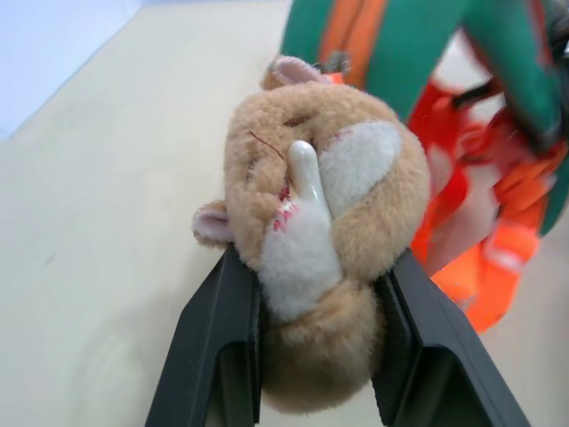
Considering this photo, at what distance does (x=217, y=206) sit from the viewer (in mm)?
82

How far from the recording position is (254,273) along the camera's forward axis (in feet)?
0.220

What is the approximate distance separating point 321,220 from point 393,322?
0.023 metres

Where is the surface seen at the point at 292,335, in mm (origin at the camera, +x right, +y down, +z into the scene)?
(2, 22, 64)

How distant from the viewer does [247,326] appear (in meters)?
0.057

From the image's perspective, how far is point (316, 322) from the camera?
0.063 meters

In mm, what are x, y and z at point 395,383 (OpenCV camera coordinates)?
(20, 31, 64)

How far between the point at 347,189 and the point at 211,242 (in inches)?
1.32

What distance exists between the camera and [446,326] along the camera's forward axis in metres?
0.060

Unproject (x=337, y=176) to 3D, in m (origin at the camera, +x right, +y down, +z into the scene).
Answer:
(0.011, -0.008, 0.073)

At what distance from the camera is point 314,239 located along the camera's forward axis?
0.215ft

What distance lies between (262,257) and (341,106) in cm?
4.1

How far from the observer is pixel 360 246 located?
65 millimetres

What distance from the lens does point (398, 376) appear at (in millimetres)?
63

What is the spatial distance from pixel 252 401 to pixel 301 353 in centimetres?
1.2

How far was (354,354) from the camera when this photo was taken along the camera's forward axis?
6.4 cm

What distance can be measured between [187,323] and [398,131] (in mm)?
60
